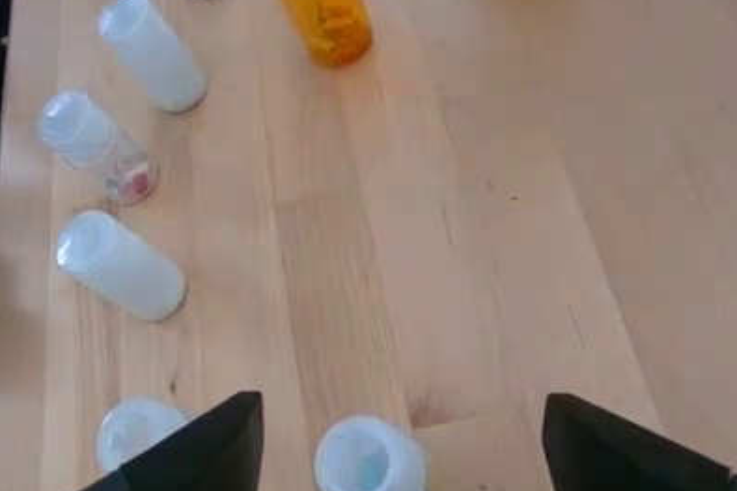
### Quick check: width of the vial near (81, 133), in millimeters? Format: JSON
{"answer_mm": 30}

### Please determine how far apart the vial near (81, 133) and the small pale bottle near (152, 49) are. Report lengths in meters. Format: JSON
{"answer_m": 0.062}

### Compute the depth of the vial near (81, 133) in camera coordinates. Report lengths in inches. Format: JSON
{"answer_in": 11.7}

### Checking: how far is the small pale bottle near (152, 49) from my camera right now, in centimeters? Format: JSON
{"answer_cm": 32.0}

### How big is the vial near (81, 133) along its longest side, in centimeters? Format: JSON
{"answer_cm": 6.6}

